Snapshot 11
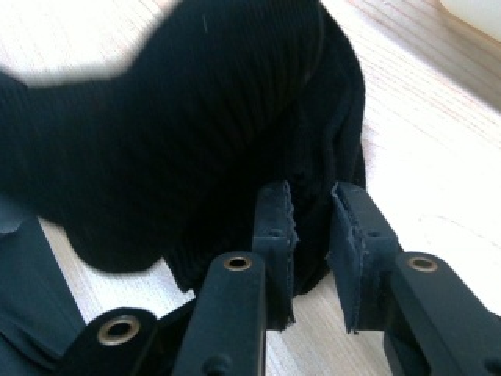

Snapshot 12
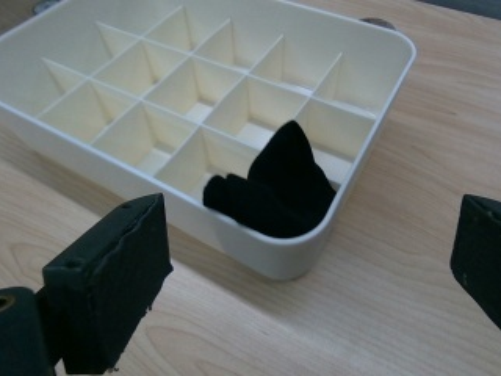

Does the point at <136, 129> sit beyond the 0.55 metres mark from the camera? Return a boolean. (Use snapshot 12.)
False

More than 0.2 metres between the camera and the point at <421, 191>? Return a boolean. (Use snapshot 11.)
False

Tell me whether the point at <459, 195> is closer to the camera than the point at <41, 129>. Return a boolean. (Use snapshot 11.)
False

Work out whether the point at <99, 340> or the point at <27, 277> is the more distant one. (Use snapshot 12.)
The point at <27, 277>.

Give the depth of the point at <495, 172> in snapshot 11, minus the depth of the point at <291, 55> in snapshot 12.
-0.200 metres.

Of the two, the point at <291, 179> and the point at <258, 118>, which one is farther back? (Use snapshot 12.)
The point at <258, 118>.

